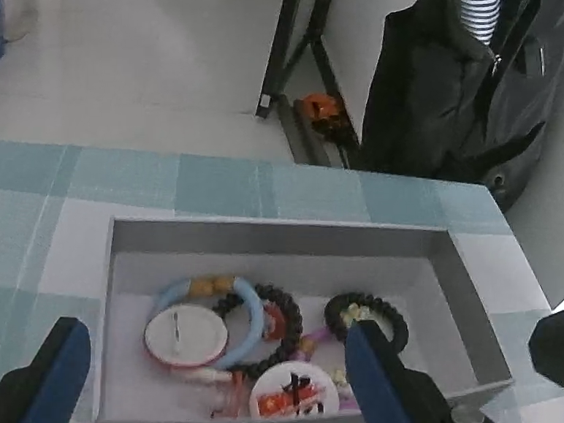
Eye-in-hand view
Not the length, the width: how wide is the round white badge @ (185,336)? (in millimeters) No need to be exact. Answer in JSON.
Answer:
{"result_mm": 41}
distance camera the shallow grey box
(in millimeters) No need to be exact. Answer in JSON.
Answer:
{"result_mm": 246}
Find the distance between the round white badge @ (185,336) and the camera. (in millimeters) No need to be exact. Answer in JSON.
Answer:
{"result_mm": 215}
